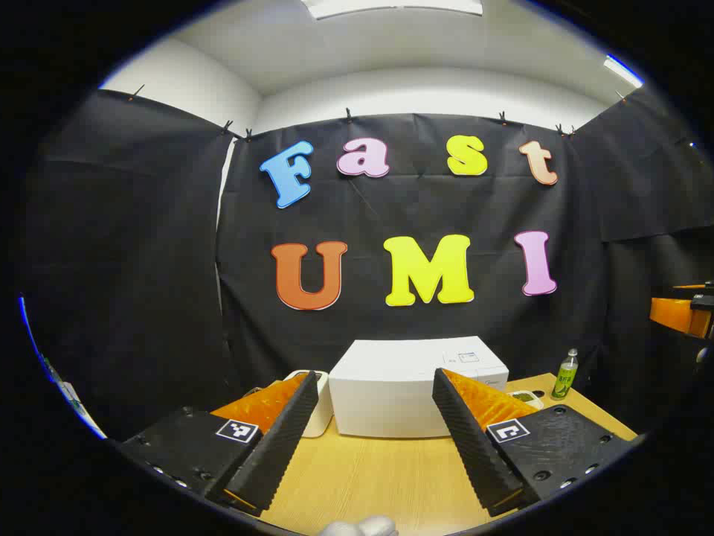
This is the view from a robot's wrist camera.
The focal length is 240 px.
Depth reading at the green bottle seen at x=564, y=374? 0.407 metres
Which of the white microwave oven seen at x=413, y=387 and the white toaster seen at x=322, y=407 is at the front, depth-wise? The white microwave oven
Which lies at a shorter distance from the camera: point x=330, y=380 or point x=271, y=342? Point x=330, y=380
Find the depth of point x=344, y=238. 0.882 metres
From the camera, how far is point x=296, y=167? 0.915 metres
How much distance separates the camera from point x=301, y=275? 0.881 metres
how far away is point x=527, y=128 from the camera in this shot 0.744 metres
